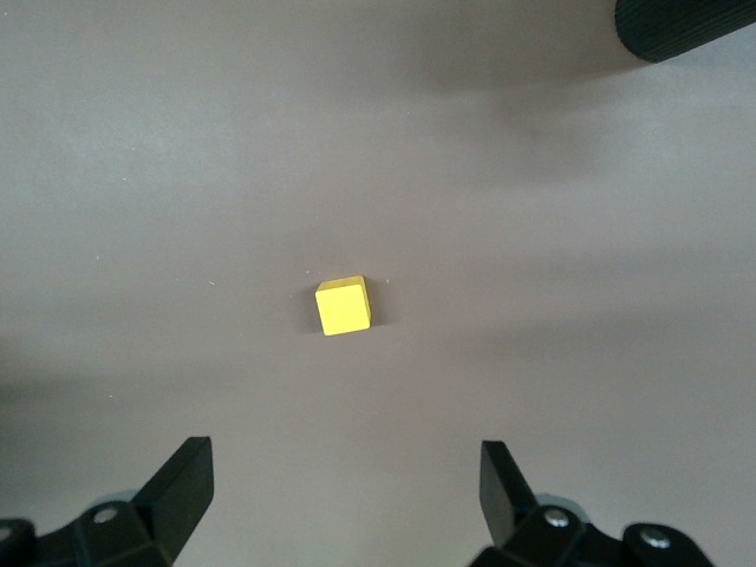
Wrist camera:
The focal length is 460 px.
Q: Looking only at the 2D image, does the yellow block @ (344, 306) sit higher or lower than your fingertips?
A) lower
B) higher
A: B
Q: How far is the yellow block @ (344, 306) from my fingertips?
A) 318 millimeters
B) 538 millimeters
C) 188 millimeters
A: A
